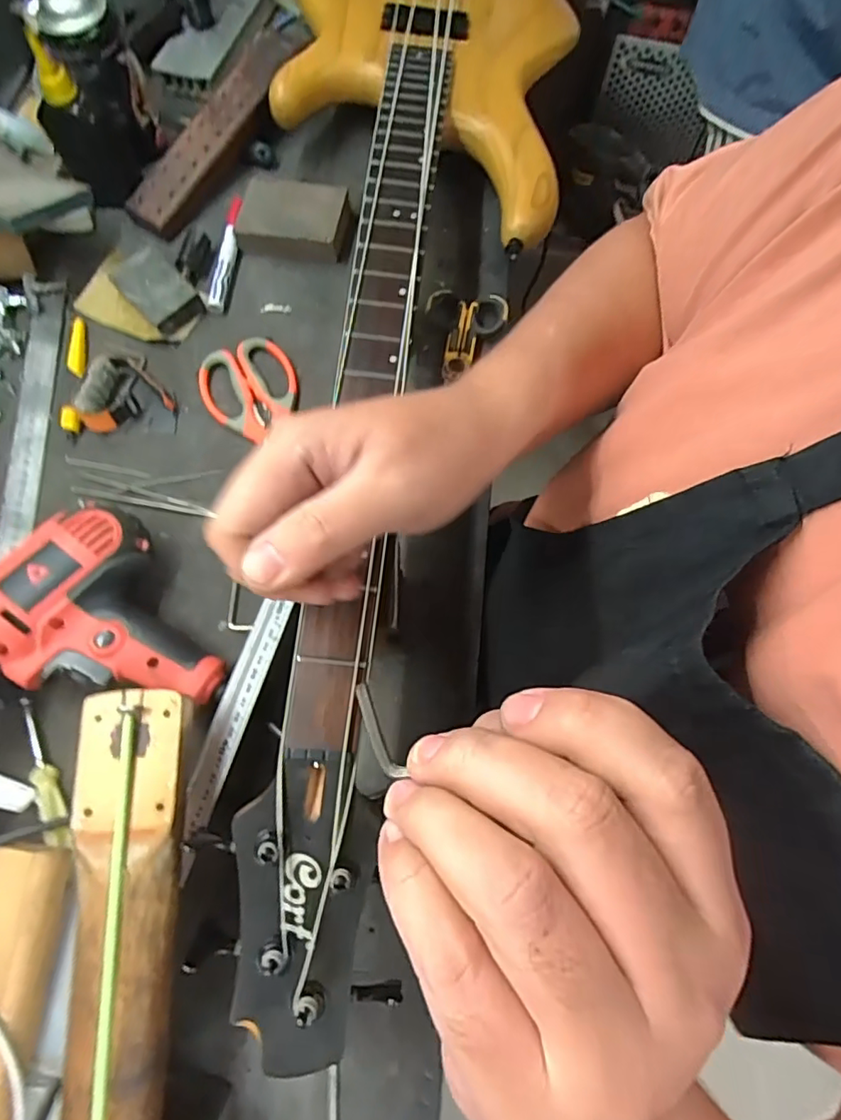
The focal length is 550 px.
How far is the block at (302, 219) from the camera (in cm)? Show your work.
Edge pixels: (239, 211), (352, 228)
True size across the view ≈ 11.0 cm
Size in pixels = √((352 − 239)² + (228 − 211)²) = 114 px
Depth = focal length × true size / size in pixels = 550 × 11.0 / 114 = 53.1 cm
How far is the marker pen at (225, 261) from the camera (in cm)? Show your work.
Edge pixels: (239, 196), (214, 313)
True size across the view ≈ 11.4 cm
Size in pixels = √((239 − 214)² + (313 − 196)²) = 120 px
Depth = focal length × true size / size in pixels = 550 × 11.4 / 120 = 52.2 cm
